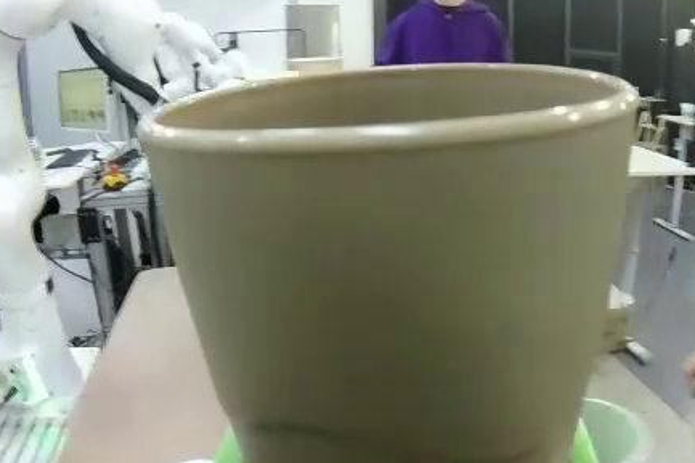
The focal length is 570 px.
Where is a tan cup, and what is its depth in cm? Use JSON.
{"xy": [395, 235], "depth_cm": 5.9}
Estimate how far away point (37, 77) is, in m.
4.702
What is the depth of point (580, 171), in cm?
6.2
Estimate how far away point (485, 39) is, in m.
2.311
